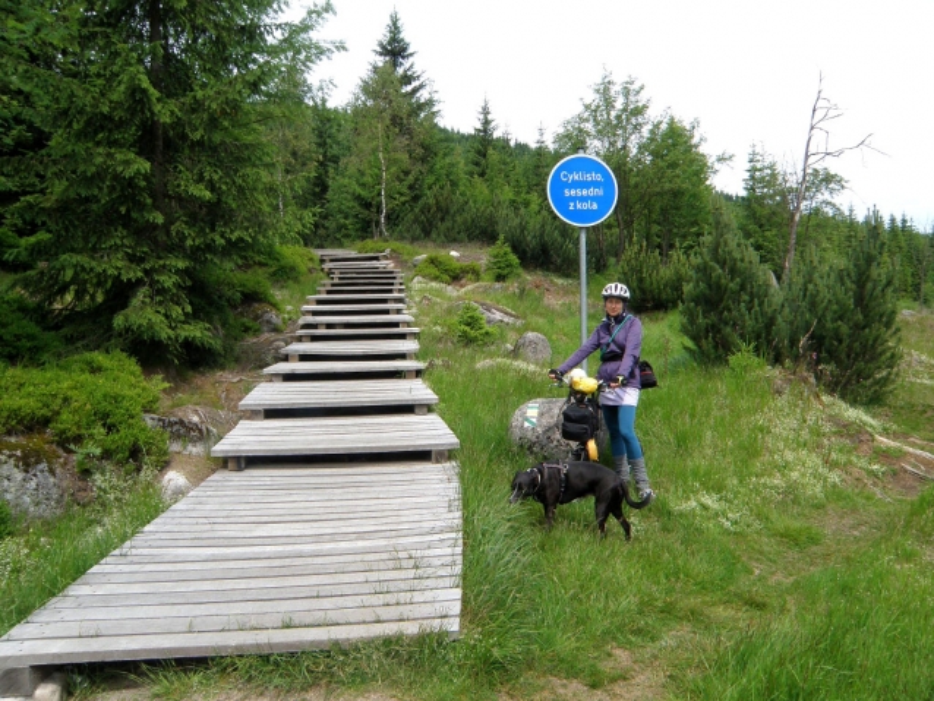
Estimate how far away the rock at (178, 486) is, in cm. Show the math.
Opposite edges: (162, 496), (185, 477)
Actual span ≈ 25.4 cm
Span in the image = √((185 − 162)² + (496 − 477)²) = 30 px
Focal length ≈ 590 px
Depth = focal length × actual span / span in the image = 590 × 25.4 / 30 = 499.5 cm
